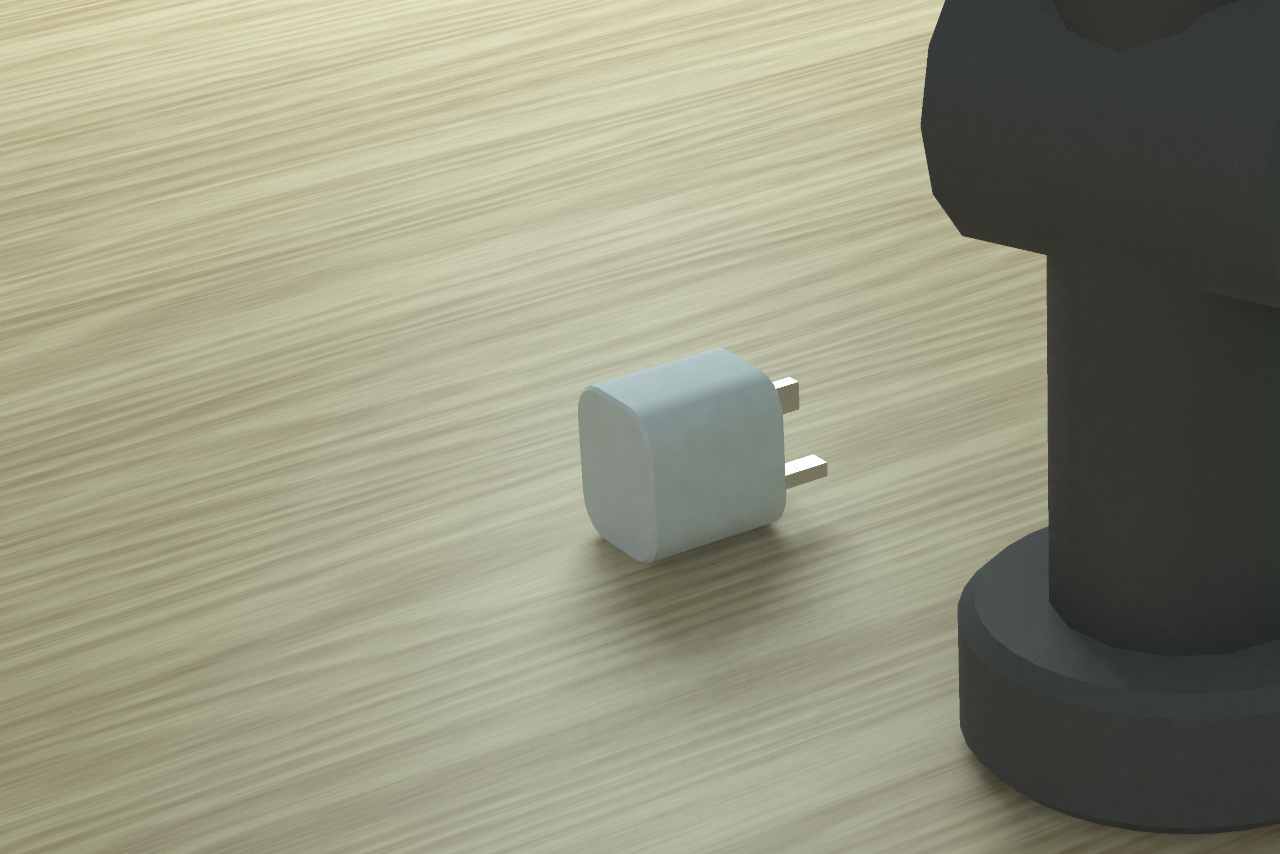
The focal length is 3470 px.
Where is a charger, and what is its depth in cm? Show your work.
Location: (687, 453)
Endpoints: (583, 486), (782, 420)
Span in the image = sqrt((782 - 583)^2 + (486 - 420)^2) = 210 px
Physical span: about 5.6 cm
Distance = focal length * physical span / span in the image = 3470 * 5.6 / 210 = 92.5 cm
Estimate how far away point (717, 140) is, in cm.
118.7
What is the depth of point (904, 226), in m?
1.104
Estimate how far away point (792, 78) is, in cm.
124.3
